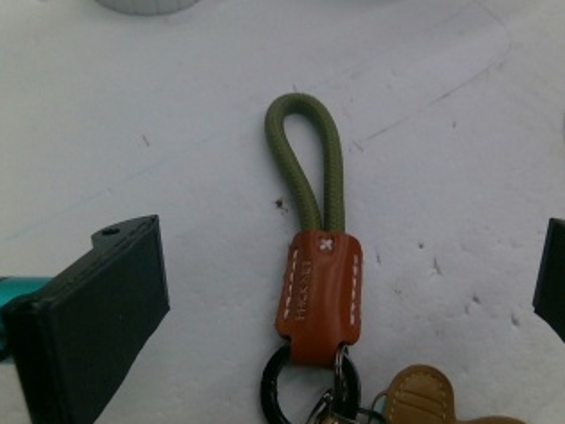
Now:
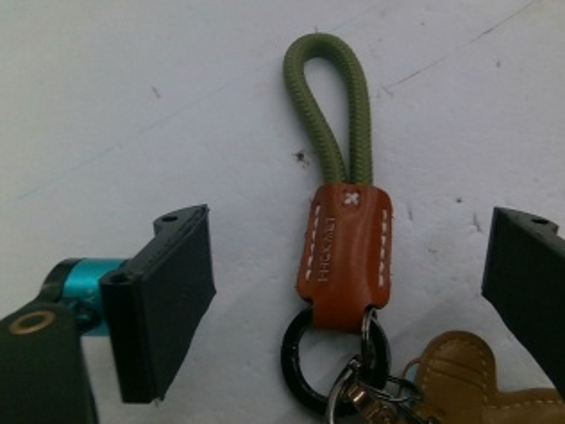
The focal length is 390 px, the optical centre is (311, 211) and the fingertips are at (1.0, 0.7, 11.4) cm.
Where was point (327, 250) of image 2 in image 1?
[304, 291]
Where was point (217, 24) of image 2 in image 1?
[205, 79]
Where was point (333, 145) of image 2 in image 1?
[309, 195]
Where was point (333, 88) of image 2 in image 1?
[310, 142]
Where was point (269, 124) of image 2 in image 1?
[251, 173]
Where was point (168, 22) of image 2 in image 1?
[160, 76]
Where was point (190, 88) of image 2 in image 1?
[178, 138]
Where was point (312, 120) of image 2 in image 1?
[290, 172]
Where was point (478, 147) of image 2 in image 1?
[437, 198]
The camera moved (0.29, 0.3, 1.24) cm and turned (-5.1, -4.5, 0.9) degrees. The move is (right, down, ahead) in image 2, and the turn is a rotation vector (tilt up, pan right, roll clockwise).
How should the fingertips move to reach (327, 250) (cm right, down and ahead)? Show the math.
Match in image 1: (304, 291)
Lens distortion: small
With the camera's turn undone = (304, 291) rotated by (5.1, 4.5, -0.9) degrees = (336, 255)
Shift in x = 336 - 327 = 9 px, too small to triangulate
Estimated depth ≈ 10.3 cm
Right of the camera = (x - centre x) * depth / focal length = (327 - 311) * 10.3 / 390 = 0.4 cm
Down from the camera = (y - centre y) * depth / focal length = (250 - 211) * 10.3 / 390 = 1.0 cm
Offset = (right, down, depth) - fingertips = (0.4, 1.0, 10.3) - (1.0, 0.7, 11.4) = (-0.6, 0.3, -1.1) cm
Would the fingertips close on that exact spot? yes
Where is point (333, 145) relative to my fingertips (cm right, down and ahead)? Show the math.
Match in image 1: (309, 195)
Lens distortion: small
With the camera's turn undone = (309, 195) rotated by (5.1, 4.5, -0.9) degrees = (339, 160)
Shift in y = 160 - 145 = 15 px
Pixels from centre = 160 - 211 = -51 px
Depth = (focal length * move down - pixels from centre * move ahead) / shift = (390 * 0.3 - (-51) * 1.24) / 15 = (117 - (-63.24)) / 15 = 180.24 / 15 = 12.0 cm
Right of the camera = (x - centre x) * depth / focal length = (333 - 311) * 12.0 / 390 = 0.7 cm
Down from the camera = (y - centre y) * depth / focal length = (145 - 211) * 12.0 / 390 = -2.0 cm
Offset = (right, down, depth) - fingertips = (0.7, -2.0, 12.0) - (1.0, 0.7, 11.4) = (-0.3, -2.7, 0.6) cm
Would the fingertips close on that exact spot? no
